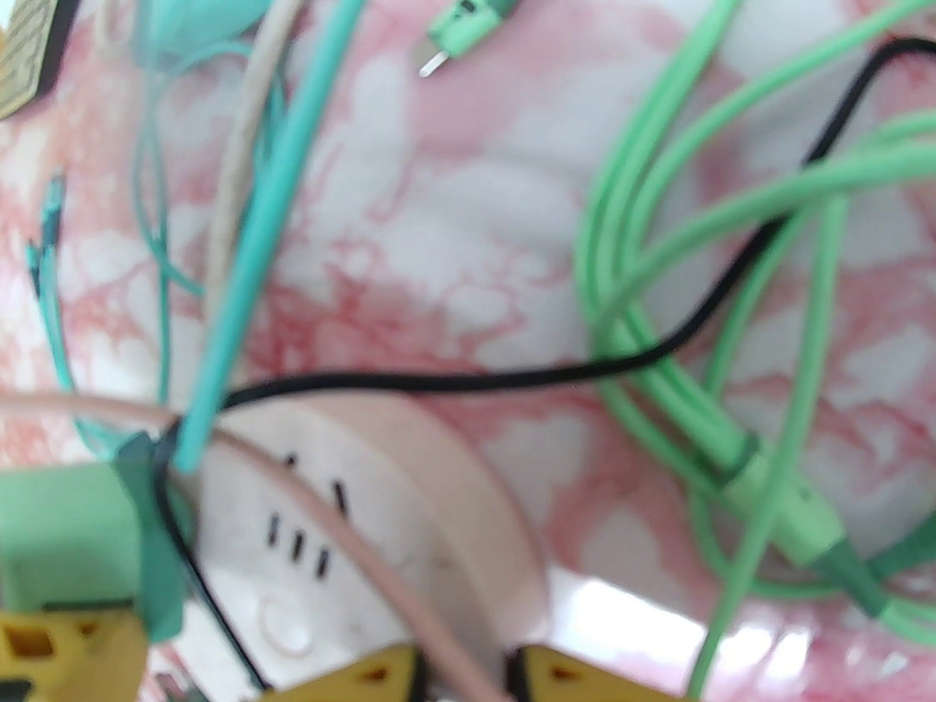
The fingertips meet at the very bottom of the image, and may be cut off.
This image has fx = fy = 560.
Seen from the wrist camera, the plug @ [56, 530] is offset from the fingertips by 0.079m to the left.
